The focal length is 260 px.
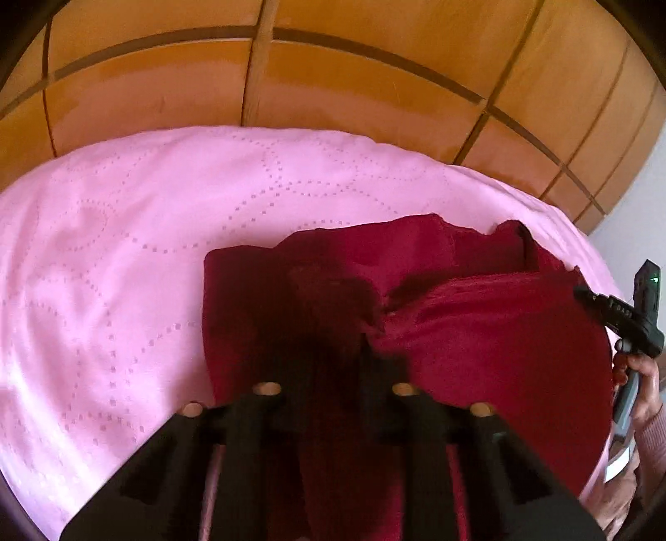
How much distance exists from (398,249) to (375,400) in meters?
0.127

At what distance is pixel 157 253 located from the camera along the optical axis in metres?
0.146

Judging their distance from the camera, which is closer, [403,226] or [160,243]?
[160,243]

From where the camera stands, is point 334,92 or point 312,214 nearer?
point 312,214

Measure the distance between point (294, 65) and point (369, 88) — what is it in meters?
0.110

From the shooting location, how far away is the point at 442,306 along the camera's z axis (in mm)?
145

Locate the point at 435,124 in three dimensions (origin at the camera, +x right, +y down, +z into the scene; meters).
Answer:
(0.172, -0.258, 0.348)

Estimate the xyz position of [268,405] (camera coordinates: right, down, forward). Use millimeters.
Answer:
(-19, 38, 68)

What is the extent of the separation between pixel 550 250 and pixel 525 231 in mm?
172

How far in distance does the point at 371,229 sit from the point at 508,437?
16.0 cm

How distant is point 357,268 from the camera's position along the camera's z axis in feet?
0.533

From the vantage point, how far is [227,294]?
0.130 meters

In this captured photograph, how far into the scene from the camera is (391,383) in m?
0.081

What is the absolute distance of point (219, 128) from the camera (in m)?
0.252

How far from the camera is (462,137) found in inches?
14.63

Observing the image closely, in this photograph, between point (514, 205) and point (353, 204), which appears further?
point (514, 205)

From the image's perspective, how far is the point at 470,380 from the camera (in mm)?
134
